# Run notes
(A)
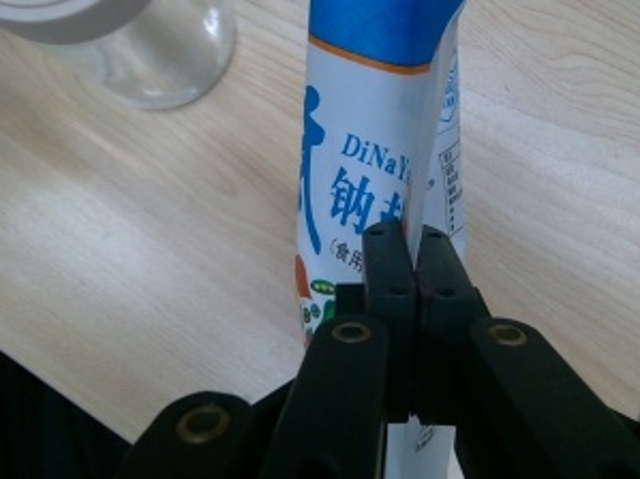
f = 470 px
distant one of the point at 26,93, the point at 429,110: The point at 26,93.
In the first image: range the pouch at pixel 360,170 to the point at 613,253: 17.7 centimeters.
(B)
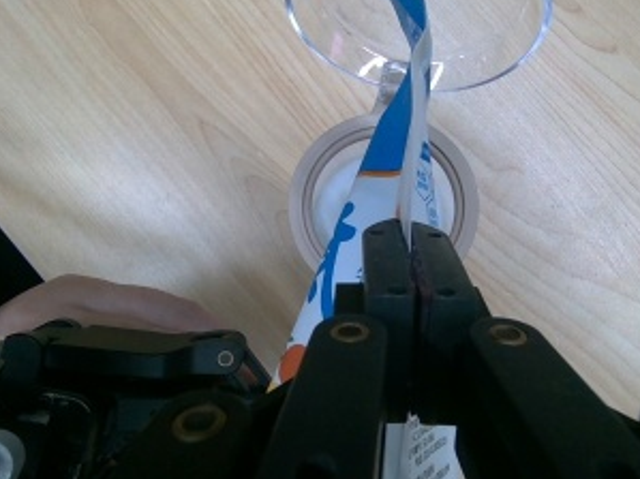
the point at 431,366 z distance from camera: 8.2 centimeters.
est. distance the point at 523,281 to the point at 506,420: 23.5 centimeters.
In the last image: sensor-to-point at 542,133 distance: 27.4 centimeters.
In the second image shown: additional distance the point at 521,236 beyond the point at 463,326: 19.4 centimeters.
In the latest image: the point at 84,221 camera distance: 30.4 centimeters.
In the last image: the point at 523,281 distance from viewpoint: 27.2 centimeters.
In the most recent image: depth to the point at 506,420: 5.9 centimeters.
